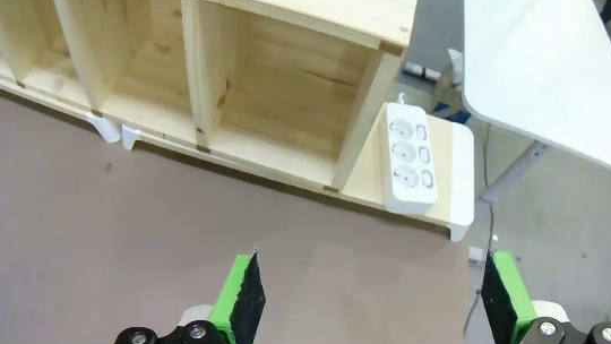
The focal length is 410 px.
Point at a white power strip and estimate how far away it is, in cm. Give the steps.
Position in the image: (409, 168)
Opposite edges: (383, 160), (432, 157)
Span in the image = sqrt((432 - 383)^2 + (160 - 157)^2) = 49 px
Real span ≈ 7.5 cm
Depth = focal length * real span / span in the image = 410 * 7.5 / 49 = 62.8 cm
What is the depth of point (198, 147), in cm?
54.7
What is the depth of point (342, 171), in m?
0.536
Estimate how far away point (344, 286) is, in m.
0.556
